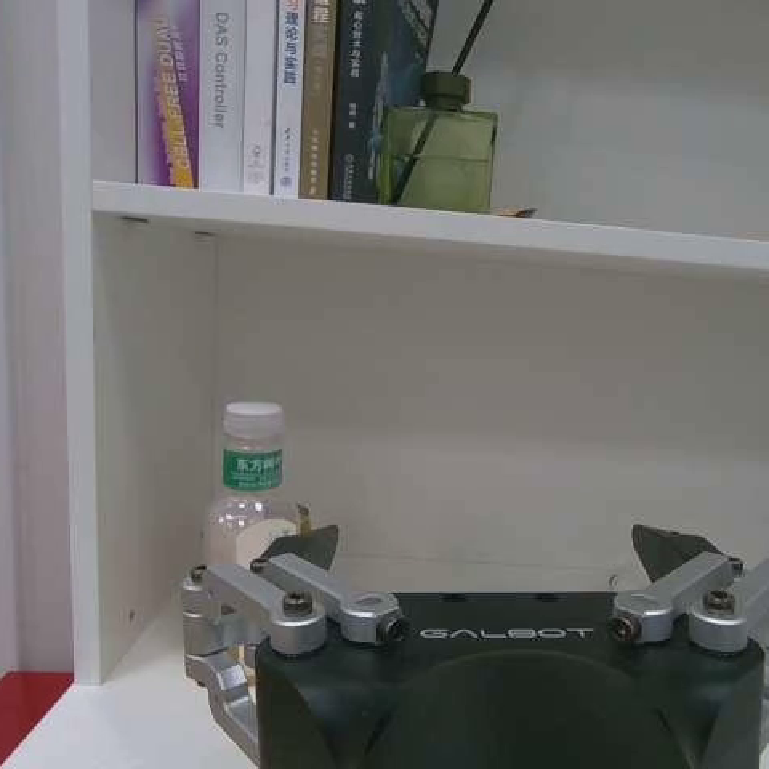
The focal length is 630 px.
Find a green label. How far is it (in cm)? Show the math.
Pixel: (247, 471)
Endpoints: (223, 471), (281, 471)
Size in pixels = 281 - 223 = 58 px
True size ≈ 3.9 cm
Distance from the camera = focal length × true size / size in pixels = 630 × 3.9 / 58 = 42.4 cm
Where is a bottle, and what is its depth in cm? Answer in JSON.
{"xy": [439, 144], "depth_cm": 49.9}
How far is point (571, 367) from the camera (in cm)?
66.1
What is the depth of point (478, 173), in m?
0.51
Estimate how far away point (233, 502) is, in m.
0.44
